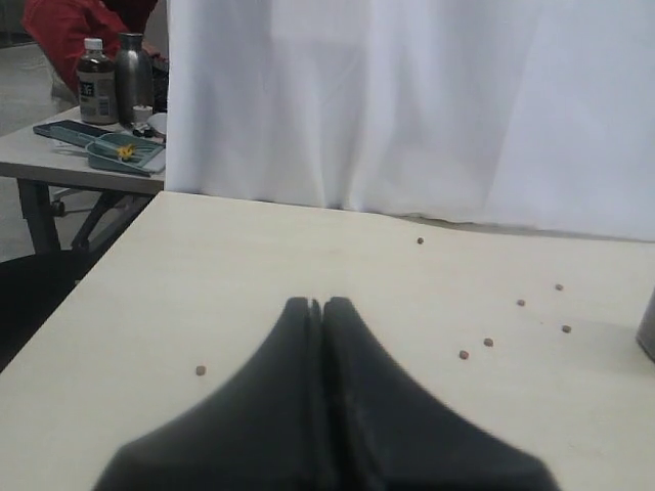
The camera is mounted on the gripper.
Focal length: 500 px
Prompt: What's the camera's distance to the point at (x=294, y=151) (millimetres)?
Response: 663 millimetres.

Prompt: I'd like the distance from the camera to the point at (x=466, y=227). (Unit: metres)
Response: 0.694 metres.

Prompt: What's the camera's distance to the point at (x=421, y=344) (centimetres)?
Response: 45.6 centimetres.

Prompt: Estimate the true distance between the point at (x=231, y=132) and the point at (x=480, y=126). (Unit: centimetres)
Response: 31.7 centimetres.

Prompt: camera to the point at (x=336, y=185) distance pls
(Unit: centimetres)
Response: 68.5 centimetres.

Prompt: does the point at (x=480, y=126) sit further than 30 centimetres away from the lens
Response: Yep.

